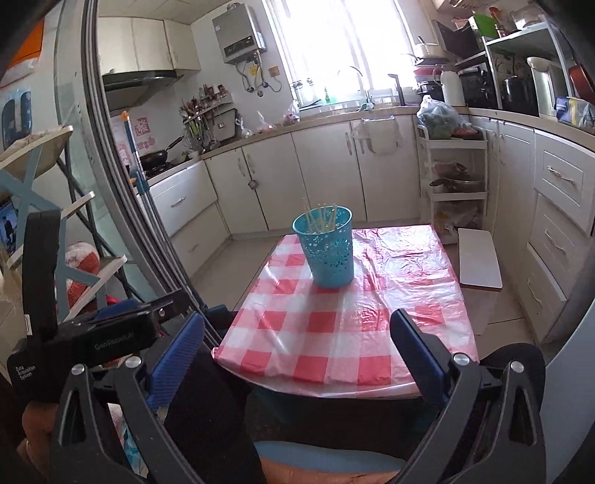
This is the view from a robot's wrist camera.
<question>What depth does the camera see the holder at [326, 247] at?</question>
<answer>45.1 cm</answer>
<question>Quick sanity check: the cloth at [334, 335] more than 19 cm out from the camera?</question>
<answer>Yes</answer>
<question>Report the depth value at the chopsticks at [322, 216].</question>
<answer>54.5 cm</answer>
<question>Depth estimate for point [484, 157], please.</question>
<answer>81.1 cm</answer>
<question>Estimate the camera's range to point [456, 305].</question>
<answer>36.2 cm</answer>
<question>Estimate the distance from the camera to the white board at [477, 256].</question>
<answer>65.5 cm</answer>
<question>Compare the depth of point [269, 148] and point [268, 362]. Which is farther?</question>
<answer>Point [269, 148]</answer>
